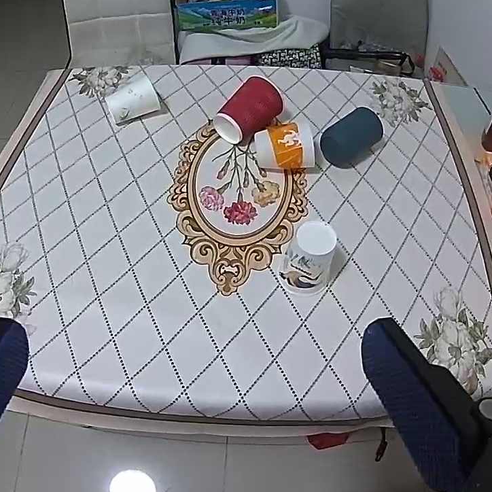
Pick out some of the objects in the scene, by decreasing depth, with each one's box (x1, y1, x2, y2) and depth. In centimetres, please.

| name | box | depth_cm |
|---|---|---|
| white paper cup | [105, 72, 161, 124] | 74.7 |
| red paper cup | [213, 76, 283, 144] | 69.9 |
| dark blue cup | [319, 107, 383, 166] | 65.2 |
| white paper cup | [253, 120, 317, 171] | 63.0 |
| white mug | [279, 220, 338, 294] | 49.8 |

